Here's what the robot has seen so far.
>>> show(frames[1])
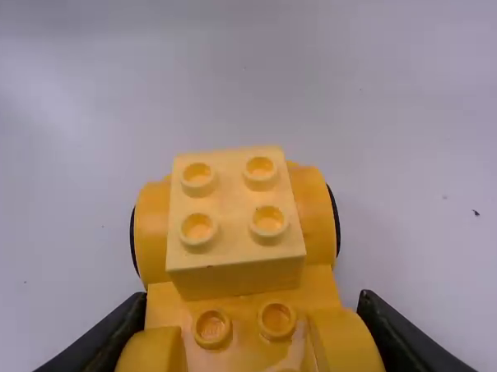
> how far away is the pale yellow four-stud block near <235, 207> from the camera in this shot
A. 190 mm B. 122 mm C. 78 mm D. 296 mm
C. 78 mm
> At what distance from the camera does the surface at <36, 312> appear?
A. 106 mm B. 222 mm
A. 106 mm
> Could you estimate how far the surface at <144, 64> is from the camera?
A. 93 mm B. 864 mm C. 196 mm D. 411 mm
C. 196 mm
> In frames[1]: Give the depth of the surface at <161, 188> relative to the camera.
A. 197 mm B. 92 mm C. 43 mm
B. 92 mm
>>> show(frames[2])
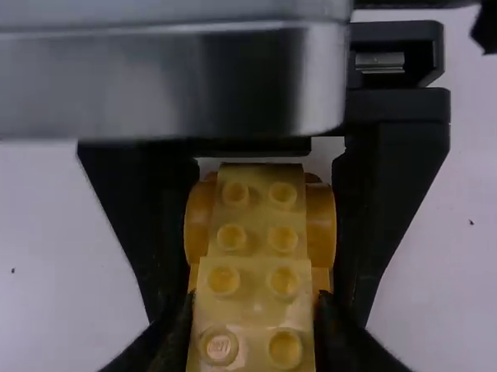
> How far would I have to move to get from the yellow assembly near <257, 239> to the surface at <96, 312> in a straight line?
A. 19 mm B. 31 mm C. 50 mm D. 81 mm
D. 81 mm
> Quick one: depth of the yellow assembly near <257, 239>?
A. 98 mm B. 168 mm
A. 98 mm
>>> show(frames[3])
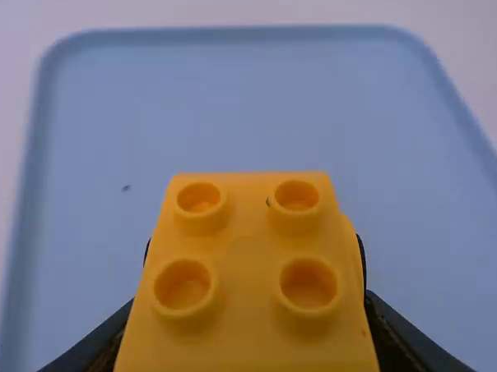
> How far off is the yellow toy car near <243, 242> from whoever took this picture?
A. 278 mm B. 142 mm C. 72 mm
C. 72 mm
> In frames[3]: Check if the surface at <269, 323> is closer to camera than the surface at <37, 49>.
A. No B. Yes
B. Yes
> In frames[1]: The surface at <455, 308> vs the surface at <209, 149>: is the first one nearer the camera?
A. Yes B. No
A. Yes
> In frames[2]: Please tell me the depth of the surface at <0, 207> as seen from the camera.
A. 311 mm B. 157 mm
B. 157 mm
